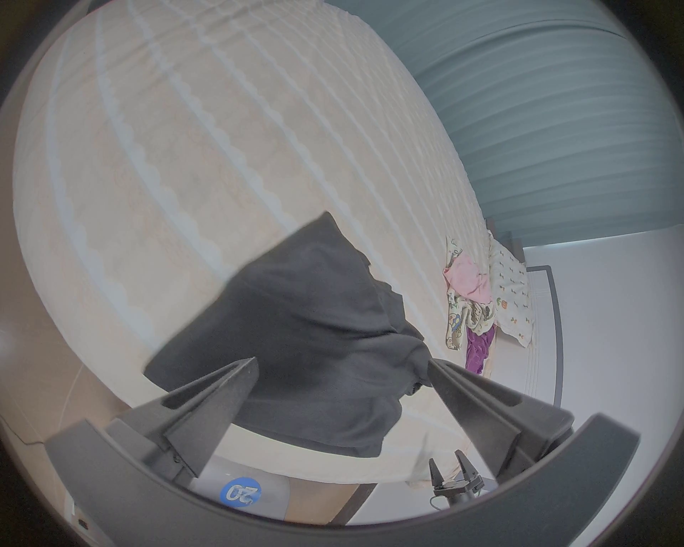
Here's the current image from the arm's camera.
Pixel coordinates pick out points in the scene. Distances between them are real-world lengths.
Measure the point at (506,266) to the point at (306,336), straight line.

1364 mm

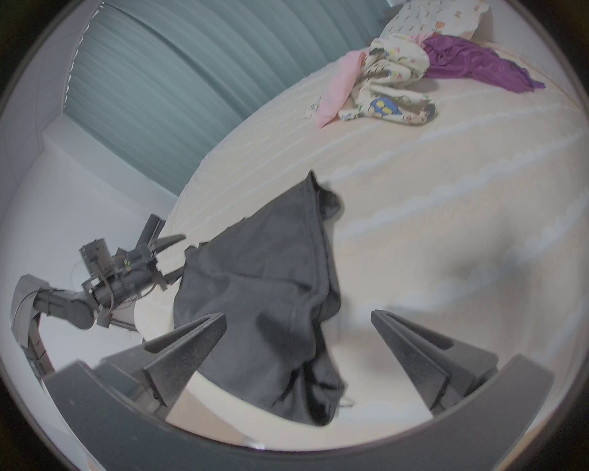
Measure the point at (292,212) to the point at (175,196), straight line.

2744 mm

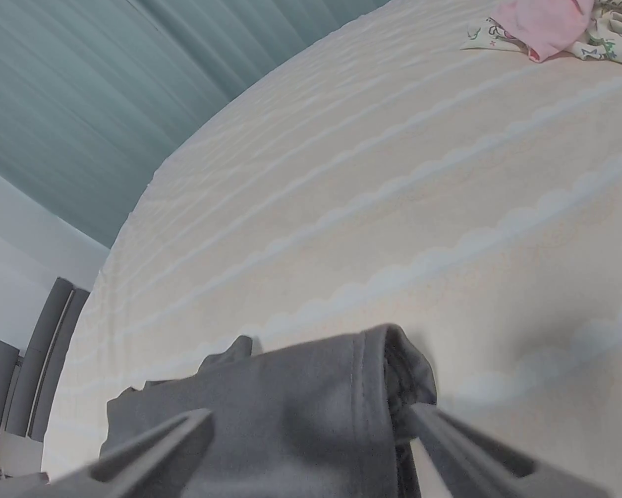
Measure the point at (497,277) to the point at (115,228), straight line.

2440 mm

